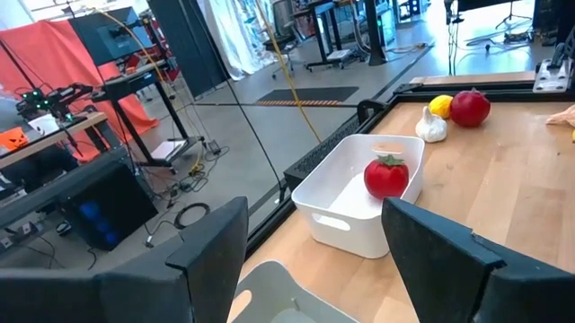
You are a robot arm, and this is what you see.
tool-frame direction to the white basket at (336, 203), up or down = down
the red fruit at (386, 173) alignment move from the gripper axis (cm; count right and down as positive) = [12.4, 9.5]
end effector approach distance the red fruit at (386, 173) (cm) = 28.1
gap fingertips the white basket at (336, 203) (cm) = 40.1
